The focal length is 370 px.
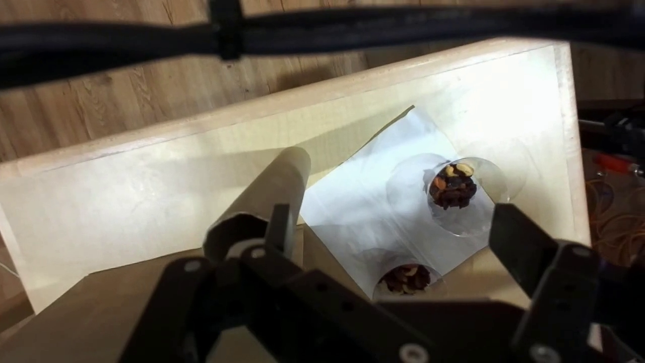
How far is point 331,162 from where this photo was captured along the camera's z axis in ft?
1.495

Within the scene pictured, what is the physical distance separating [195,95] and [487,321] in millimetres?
1243

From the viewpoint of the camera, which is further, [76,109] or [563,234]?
[76,109]

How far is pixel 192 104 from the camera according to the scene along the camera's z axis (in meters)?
1.205

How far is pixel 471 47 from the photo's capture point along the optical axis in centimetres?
43.3

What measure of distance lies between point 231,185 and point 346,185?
14.5 cm

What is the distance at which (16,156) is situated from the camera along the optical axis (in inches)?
49.41

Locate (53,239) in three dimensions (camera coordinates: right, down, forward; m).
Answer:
(-0.354, 0.074, 0.482)

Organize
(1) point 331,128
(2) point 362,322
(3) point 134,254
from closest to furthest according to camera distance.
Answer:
1. (2) point 362,322
2. (1) point 331,128
3. (3) point 134,254

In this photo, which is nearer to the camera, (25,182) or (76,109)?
(25,182)

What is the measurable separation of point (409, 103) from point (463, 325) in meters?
0.383

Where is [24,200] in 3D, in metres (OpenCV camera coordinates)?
(-0.381, 0.023, 0.470)

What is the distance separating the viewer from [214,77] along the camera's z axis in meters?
1.190

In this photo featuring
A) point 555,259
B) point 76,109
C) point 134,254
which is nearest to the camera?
point 555,259

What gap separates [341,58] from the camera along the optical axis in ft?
3.849

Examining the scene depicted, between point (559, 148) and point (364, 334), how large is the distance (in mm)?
483

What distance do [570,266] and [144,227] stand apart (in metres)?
0.479

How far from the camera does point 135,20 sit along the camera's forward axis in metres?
1.165

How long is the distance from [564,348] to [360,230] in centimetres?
40.2

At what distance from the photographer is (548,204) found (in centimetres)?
47.2

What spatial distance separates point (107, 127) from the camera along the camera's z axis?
48.34 inches

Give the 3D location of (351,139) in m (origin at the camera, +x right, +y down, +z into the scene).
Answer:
(0.032, -0.052, 0.450)
